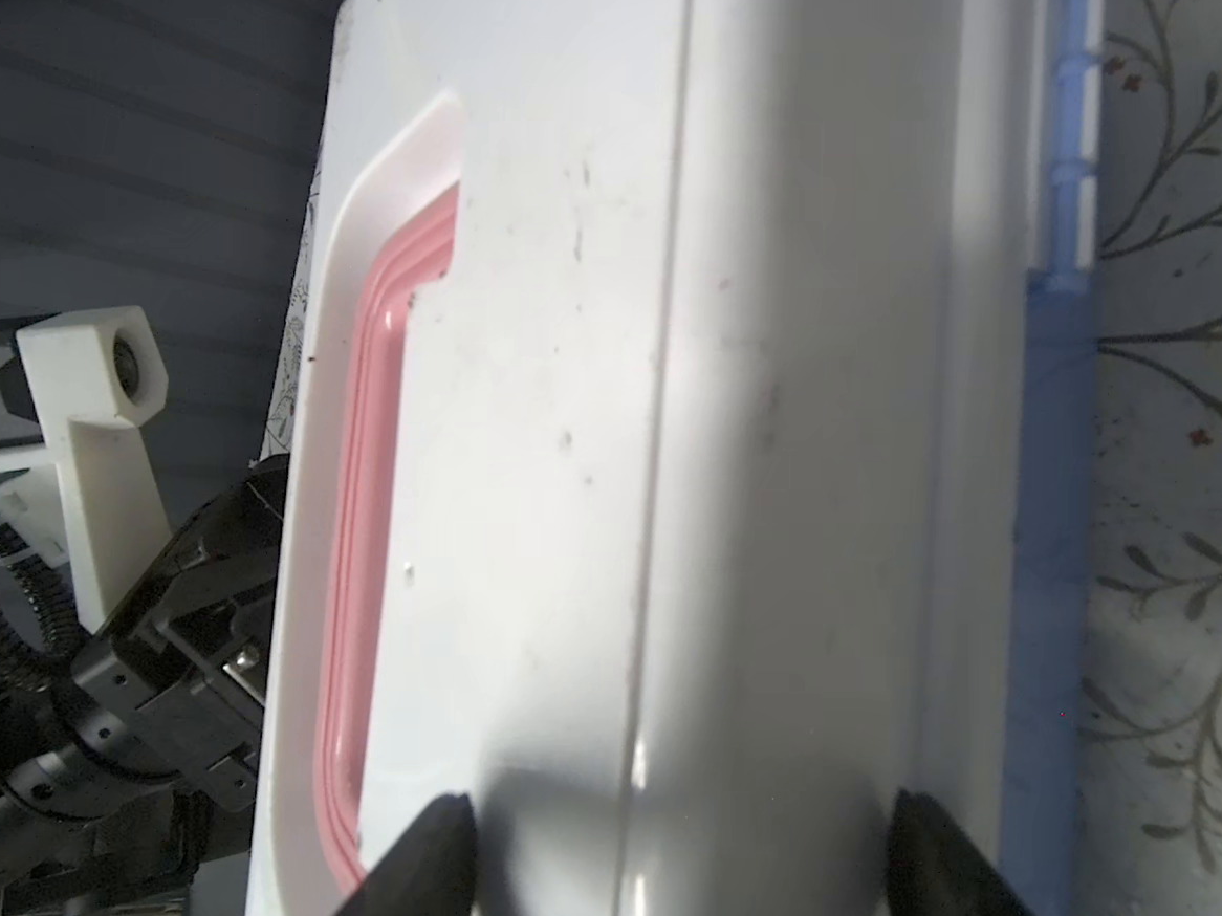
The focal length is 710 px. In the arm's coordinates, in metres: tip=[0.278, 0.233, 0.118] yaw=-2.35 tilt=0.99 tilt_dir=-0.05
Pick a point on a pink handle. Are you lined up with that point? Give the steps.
Pink handle: at (411, 261)
Going straight down, the gripper lands at: (679, 835)
Error right in the picture ≈ -0.059 m
Error up in the picture ≈ 0.091 m
Picture right, in the arm's axes = (cos(yaw), sin(yaw)) = (cos(-2.35), sin(-2.35)) = (-0.703, -0.711)
Picture up, in the arm's axes = (-sin(yaw), cos(yaw)) = (0.711, -0.703)
Move = error right * picture right + error up * picture up = -0.059 * (-0.703, -0.711) + 0.091 * (0.711, -0.703) = (0.106, -0.022) m
Target = tip + move = (0.278, 0.233) + (0.106, -0.022) = (0.384, 0.211) m
Length of the move = sqrt(0.106^2 + (-0.022)^2) = 0.108 m
Lined up (within 0.02 m)? 0.108 >= 0.02, so no
